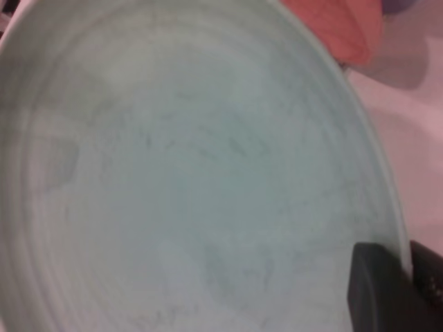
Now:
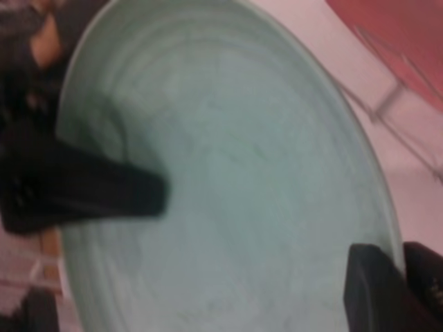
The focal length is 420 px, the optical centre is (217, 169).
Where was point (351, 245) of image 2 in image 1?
on the gripper
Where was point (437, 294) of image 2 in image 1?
on the gripper
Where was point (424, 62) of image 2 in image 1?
out of view
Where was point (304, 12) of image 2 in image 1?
out of view
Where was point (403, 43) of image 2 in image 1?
out of view
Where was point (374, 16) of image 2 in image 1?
out of view
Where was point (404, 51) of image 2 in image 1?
out of view
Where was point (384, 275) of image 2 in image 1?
on the gripper
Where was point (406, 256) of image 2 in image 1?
on the gripper
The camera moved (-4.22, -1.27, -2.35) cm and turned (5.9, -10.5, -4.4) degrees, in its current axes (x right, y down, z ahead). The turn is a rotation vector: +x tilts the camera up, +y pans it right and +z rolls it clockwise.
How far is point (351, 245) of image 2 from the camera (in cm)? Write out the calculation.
Match in image 1: it moves with the camera, so can't triangulate
Depth by eye ≈ 12.1 cm
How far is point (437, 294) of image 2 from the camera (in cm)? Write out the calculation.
Match in image 1: it moves with the camera, so can't triangulate
Depth by eye ≈ 10.7 cm
